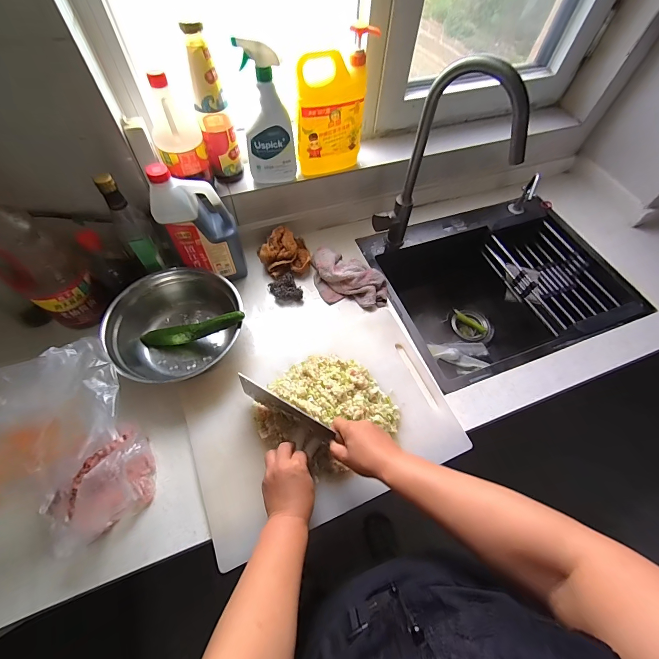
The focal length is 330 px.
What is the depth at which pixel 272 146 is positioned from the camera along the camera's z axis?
27.02 inches

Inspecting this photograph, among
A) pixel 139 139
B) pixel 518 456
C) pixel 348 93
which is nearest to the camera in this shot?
pixel 139 139

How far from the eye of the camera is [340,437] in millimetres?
498

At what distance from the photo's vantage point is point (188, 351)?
69.8 cm

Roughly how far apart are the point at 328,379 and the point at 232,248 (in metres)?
0.355

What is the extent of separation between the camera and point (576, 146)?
3.350ft

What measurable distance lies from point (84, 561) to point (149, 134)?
2.459 ft

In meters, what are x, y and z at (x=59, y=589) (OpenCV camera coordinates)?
(-0.410, 0.395, 0.495)

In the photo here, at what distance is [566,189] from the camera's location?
103.9 centimetres

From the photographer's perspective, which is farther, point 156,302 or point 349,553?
point 349,553

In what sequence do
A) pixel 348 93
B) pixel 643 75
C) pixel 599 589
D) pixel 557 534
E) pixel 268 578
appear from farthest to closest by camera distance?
pixel 643 75 > pixel 348 93 > pixel 268 578 > pixel 557 534 > pixel 599 589

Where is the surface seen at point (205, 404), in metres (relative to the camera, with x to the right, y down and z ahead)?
(-0.239, 0.146, 0.630)

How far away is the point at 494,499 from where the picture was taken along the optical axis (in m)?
0.357

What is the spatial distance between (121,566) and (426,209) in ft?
3.547

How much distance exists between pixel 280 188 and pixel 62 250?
0.479 m

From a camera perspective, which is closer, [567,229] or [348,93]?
[348,93]

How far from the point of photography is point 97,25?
1.728 feet

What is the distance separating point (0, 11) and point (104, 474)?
0.735 metres

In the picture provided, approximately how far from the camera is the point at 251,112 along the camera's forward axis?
2.120 feet

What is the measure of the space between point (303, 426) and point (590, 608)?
411 mm

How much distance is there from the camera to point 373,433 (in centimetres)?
47.7

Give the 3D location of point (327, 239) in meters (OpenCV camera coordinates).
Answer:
(-0.005, -0.249, 0.900)

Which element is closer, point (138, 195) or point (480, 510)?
point (480, 510)
